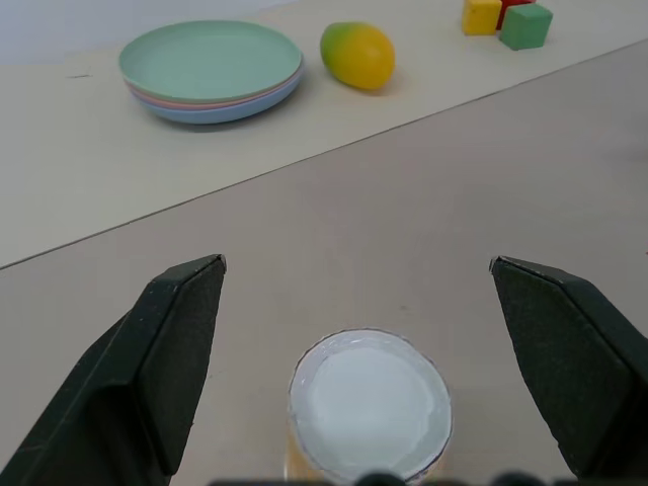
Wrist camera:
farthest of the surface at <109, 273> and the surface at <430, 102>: The surface at <430, 102>.
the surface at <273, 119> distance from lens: 409 mm.
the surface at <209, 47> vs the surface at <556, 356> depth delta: 405 mm.
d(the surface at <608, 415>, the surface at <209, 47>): 529 mm.
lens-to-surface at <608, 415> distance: 62 mm.
